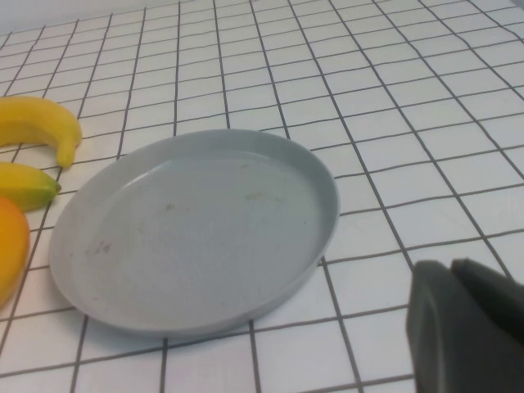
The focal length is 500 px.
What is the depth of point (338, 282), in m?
0.291
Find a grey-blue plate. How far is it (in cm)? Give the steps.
Position in the image: (196, 229)
Edge pixels: (64, 297), (328, 171)
Apparent span = √((328 − 64)² + (297 − 171)²) = 293 px
True span ≈ 18.8 cm
Depth = focal length × true span ÷ apparent span = 500 × 18.8 ÷ 293 = 32.1 cm
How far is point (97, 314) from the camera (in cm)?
28.6
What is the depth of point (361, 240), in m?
0.313
